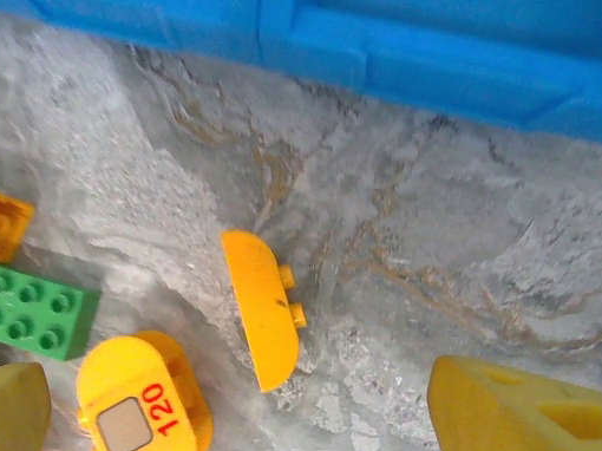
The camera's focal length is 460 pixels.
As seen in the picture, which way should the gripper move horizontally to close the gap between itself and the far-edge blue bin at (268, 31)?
Right.
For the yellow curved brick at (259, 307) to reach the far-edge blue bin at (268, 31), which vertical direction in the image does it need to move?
Up.
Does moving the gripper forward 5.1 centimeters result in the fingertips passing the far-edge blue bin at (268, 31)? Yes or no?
No.
